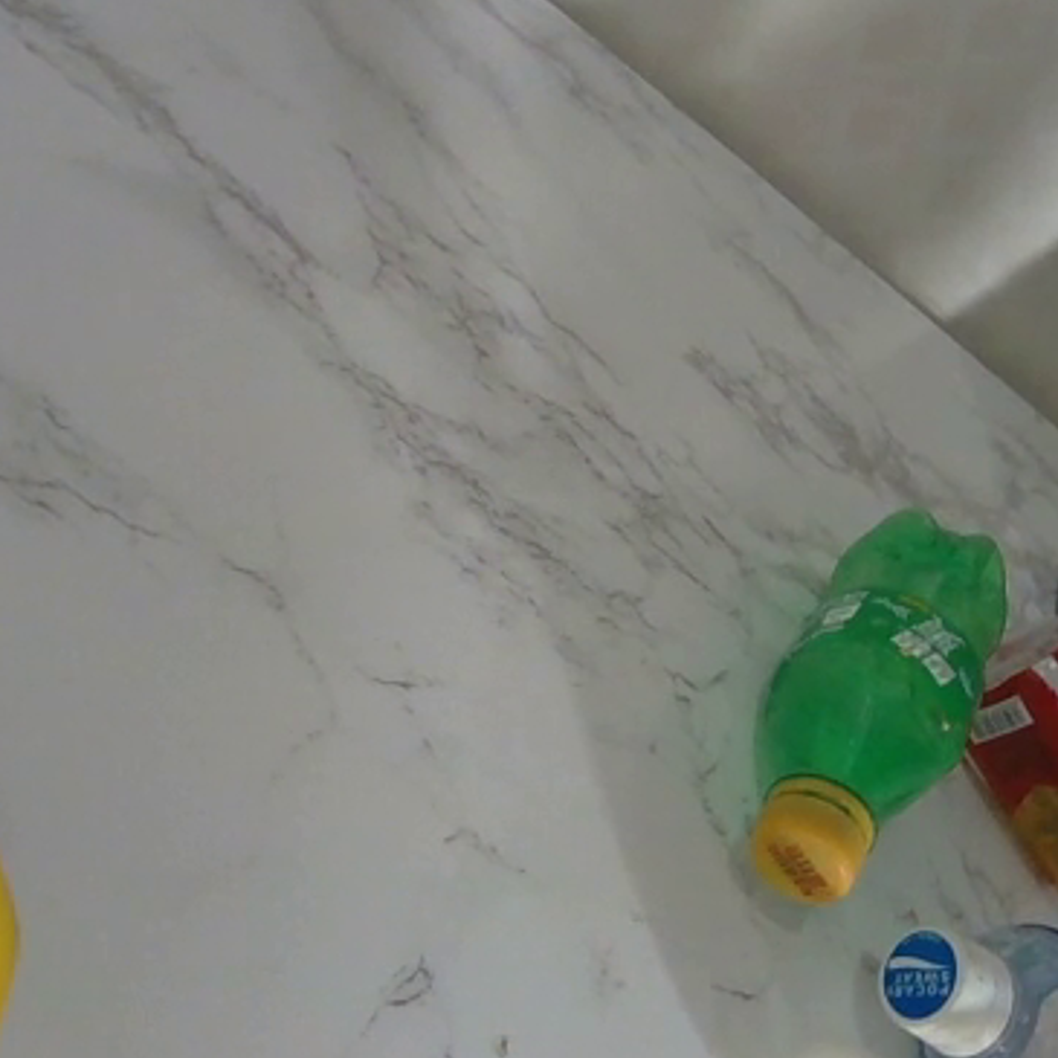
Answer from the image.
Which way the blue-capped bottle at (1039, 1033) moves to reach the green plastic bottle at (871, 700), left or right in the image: left.
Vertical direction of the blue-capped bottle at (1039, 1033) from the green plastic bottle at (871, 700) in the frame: down
